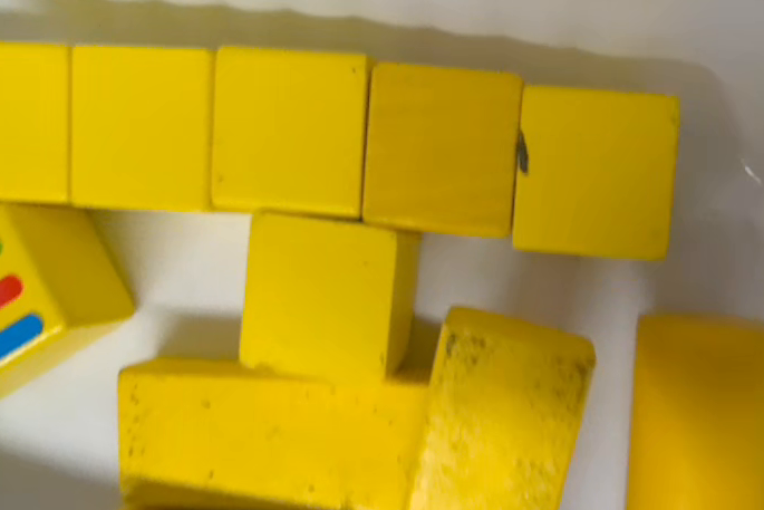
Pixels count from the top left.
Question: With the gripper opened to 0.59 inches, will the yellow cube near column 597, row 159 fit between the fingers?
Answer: No.

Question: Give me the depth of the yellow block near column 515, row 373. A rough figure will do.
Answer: 6 inches.

